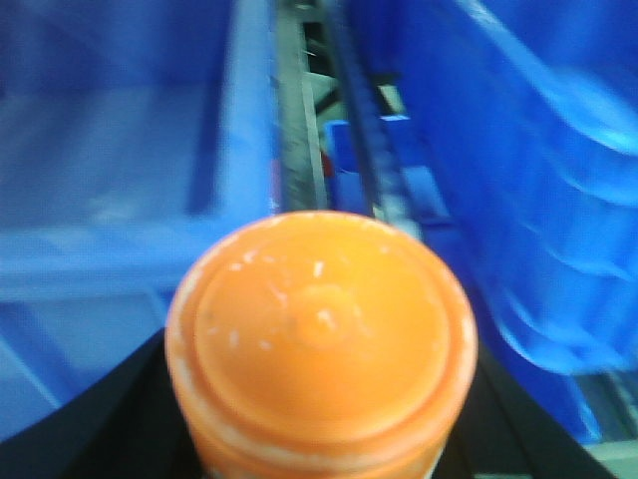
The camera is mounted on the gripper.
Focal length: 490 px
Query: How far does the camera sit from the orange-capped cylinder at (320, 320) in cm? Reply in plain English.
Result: I'd say 7.8 centimetres.
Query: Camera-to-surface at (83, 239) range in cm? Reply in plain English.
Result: It's 17.3 centimetres away.
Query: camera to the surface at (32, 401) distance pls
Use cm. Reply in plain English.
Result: Looks like 22.5 centimetres.
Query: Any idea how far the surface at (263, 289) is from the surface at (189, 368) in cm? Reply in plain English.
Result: Around 1.7 centimetres, point to point.
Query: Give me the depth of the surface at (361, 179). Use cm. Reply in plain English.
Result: Roughly 49.4 centimetres from the viewpoint.
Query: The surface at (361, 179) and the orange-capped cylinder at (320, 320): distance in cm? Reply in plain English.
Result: Roughly 42.3 centimetres.
